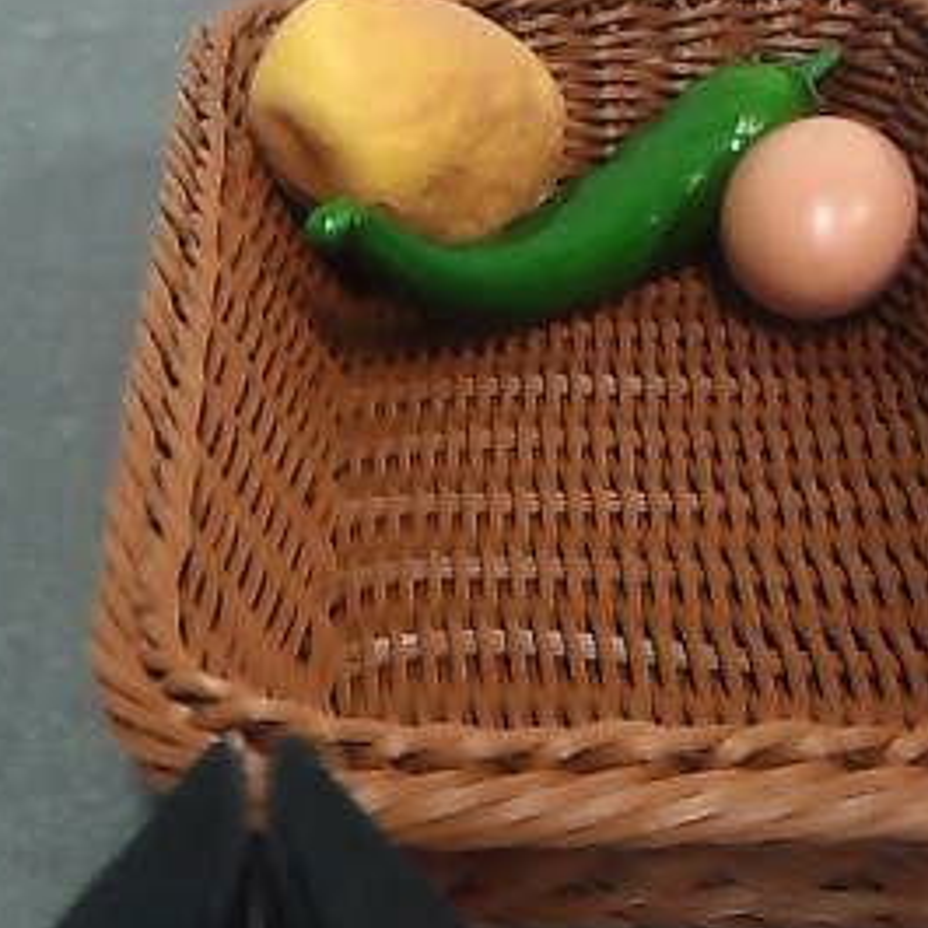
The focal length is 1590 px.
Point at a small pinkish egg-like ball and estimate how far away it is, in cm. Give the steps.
Pixel: (814, 215)
Edge pixels: (745, 294), (894, 145)
Size in pixels = √((894 - 745)² + (294 - 145)²) = 211 px
True size ≈ 4.7 cm
Depth = focal length · true size / size in pixels = 1590 · 4.7 / 211 = 35.4 cm
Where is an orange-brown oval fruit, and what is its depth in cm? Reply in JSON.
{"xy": [407, 106], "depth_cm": 34.8}
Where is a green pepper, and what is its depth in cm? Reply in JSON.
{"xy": [583, 215], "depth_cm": 37.9}
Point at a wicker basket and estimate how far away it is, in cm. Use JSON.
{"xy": [691, 758], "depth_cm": 19.6}
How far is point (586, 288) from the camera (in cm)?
37.3
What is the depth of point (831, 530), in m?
0.32
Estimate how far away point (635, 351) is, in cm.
37.3
